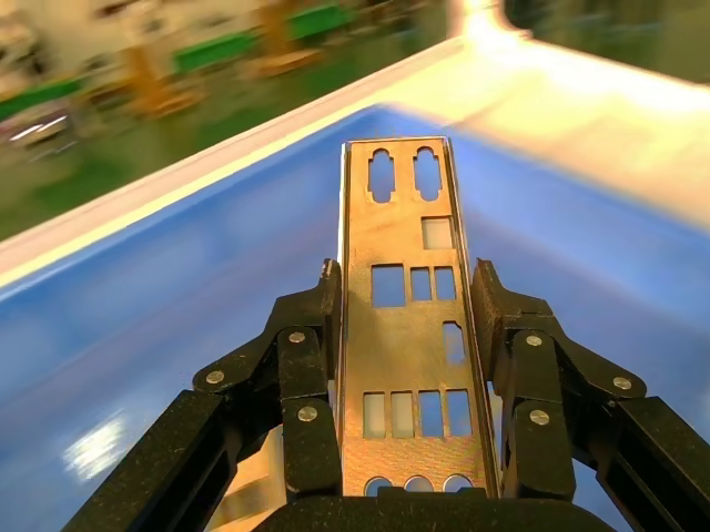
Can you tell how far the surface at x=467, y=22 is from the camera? Estimated at 706 millimeters.
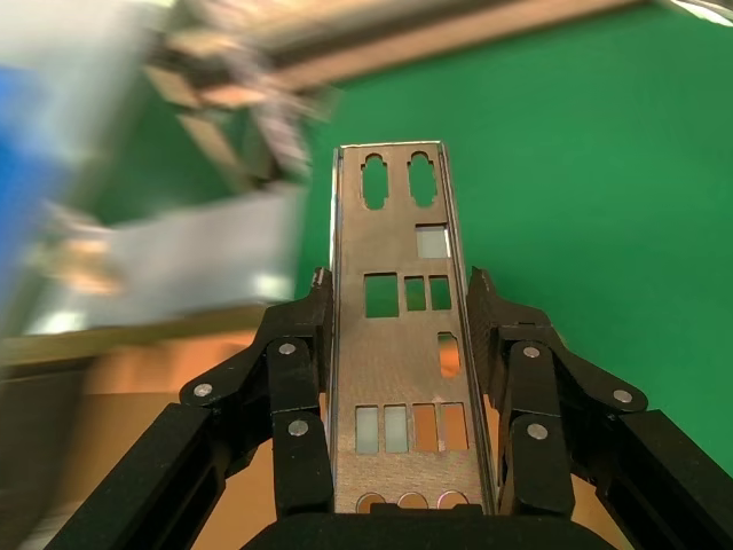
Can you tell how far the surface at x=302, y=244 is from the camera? Estimated at 580 millimeters.
